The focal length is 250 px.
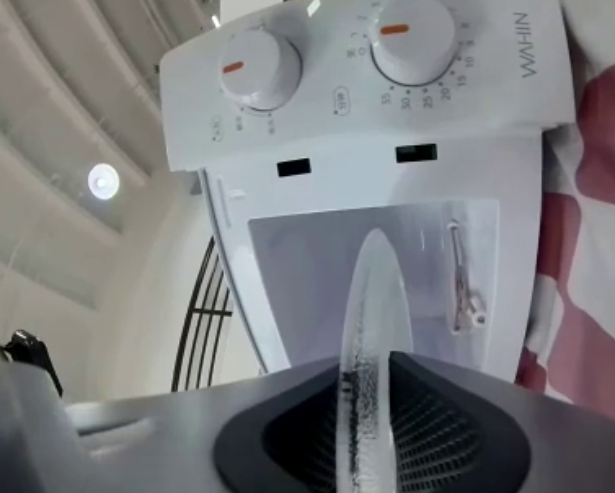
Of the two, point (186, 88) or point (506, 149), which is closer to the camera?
point (506, 149)

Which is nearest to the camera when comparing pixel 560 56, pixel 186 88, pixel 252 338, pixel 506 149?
pixel 560 56

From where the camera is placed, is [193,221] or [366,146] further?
[193,221]

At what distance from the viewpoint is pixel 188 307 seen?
11.055 feet

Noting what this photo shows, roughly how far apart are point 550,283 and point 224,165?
0.249m

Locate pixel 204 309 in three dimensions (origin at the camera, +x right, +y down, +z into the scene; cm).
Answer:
(-136.6, 80.4, 326.9)

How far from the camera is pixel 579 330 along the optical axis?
0.082 m

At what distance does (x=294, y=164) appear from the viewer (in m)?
0.160

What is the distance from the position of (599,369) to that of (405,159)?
0.168 metres

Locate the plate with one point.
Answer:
(364,369)

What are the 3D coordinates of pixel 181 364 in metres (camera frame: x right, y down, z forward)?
(-1.672, 1.472, 3.037)

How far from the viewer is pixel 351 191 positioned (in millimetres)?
152

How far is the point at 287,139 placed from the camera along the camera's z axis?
12.5 centimetres

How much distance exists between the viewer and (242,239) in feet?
0.637

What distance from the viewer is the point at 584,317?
7.9cm

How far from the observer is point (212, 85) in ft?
0.425

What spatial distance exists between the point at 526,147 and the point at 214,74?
0.186 metres

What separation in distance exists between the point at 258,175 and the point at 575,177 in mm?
201
